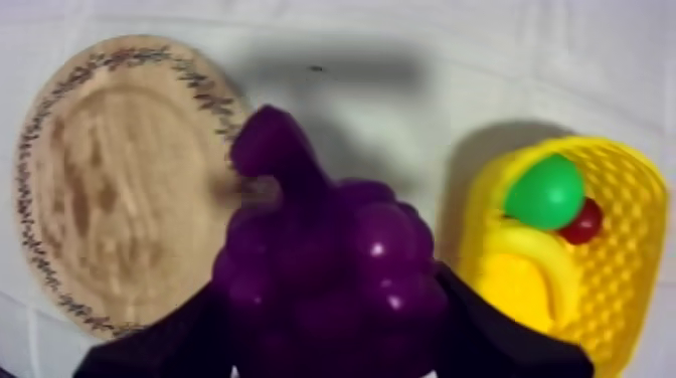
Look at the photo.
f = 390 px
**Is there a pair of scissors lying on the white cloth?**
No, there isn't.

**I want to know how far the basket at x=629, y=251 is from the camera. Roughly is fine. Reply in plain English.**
The z-distance from the camera to the basket at x=629, y=251 is 28 centimeters.

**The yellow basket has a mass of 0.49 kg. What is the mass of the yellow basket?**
0.49 kg

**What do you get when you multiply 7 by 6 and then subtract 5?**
37

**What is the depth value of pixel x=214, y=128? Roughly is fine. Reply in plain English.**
The estimated depth of pixel x=214, y=128 from the camera is 32 centimeters.

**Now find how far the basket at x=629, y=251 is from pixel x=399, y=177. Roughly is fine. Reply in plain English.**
distance from pixel x=399, y=177 to the basket at x=629, y=251 is roughly 22 centimeters

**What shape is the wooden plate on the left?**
Oval

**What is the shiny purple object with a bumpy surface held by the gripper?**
It is a toy bunch of grapes.

